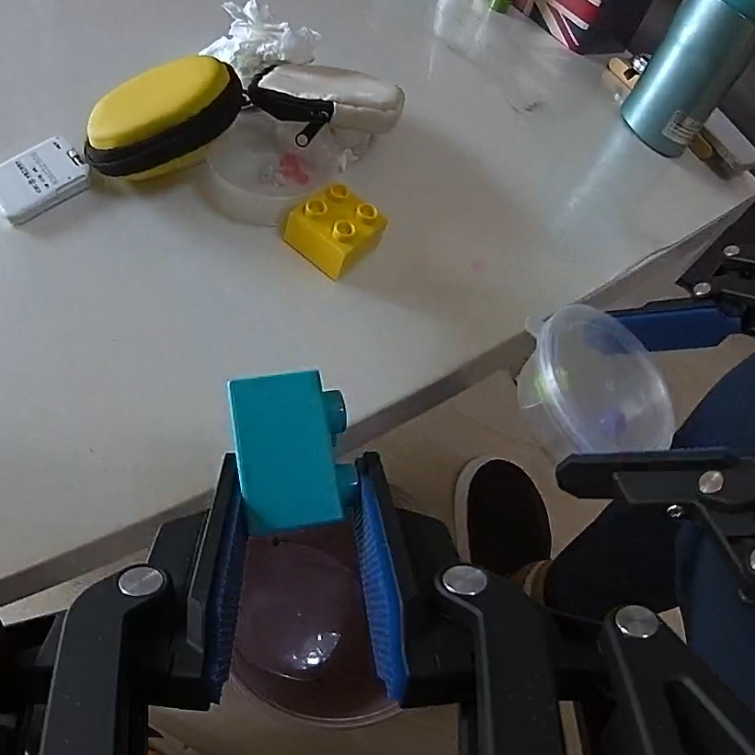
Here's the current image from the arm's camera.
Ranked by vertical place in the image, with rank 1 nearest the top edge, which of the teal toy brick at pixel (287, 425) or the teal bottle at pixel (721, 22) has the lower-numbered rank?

the teal bottle

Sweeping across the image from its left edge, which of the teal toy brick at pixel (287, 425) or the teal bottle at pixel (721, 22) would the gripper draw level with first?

the teal toy brick

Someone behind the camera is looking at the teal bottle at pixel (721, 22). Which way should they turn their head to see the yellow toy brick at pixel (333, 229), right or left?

left

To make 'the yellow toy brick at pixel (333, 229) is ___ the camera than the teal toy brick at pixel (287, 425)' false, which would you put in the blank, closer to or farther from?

closer to

